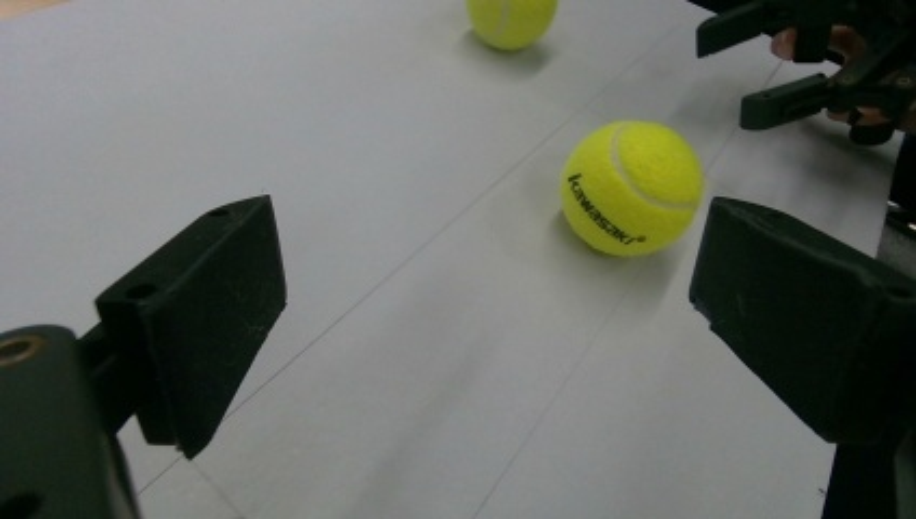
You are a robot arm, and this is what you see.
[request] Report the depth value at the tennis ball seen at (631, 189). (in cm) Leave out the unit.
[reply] 20.4
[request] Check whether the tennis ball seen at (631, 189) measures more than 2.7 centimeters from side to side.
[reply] Yes
